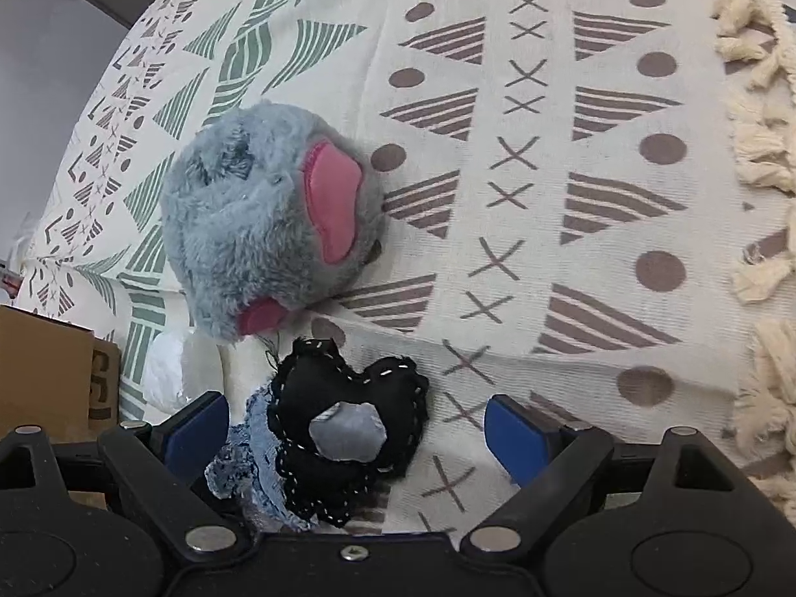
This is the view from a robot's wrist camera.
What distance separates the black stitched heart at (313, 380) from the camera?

6.0 inches

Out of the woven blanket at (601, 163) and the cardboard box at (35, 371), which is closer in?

the woven blanket

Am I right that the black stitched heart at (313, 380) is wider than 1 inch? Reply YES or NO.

YES

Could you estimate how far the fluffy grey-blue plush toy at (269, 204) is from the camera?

6.3 inches

